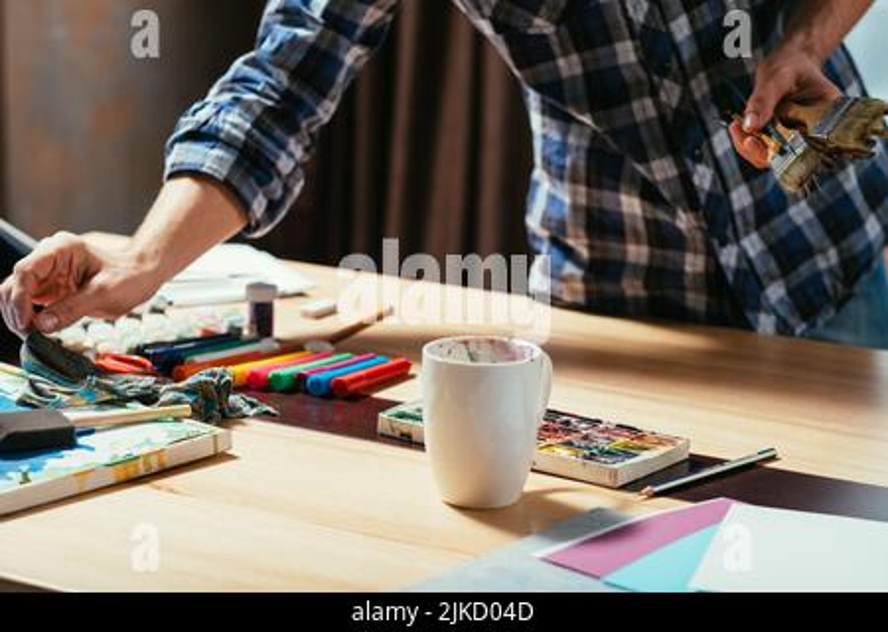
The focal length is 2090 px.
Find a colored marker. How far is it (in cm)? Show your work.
Location: (188, 350)
Edges: (150, 360), (255, 340)
Span in pixels = √((255 - 150)² + (360 - 340)²) = 107 px
Actual span ≈ 8.3 cm
Distance from the camera = focal length × actual span / span in pixels = 2090 × 8.3 / 107 = 162.1 cm
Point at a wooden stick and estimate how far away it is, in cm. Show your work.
Location: (338, 332)
Edges: (281, 350), (393, 313)
Span in pixels = √((393 - 281)² + (350 - 313)²) = 118 px
Actual span ≈ 9.8 cm
Distance from the camera = focal length × actual span / span in pixels = 2090 × 9.8 / 118 = 173.6 cm
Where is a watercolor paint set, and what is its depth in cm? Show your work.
Location: (571, 445)
Edges: (377, 425), (685, 457)
Span in pixels = √((685 - 377)² + (457 - 425)²) = 310 px
Actual span ≈ 21.4 cm
Distance from the camera = focal length × actual span / span in pixels = 2090 × 21.4 / 310 = 144.3 cm
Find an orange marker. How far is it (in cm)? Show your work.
Location: (214, 364)
Edges: (172, 374), (265, 354)
Span in pixels = √((265 - 172)² + (374 - 354)²) = 95 px
Actual span ≈ 7.3 cm
Distance from the camera = focal length × actual span / span in pixels = 2090 × 7.3 / 95 = 160.6 cm
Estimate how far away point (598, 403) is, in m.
1.577
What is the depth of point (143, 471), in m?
1.389
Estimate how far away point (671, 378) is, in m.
1.661
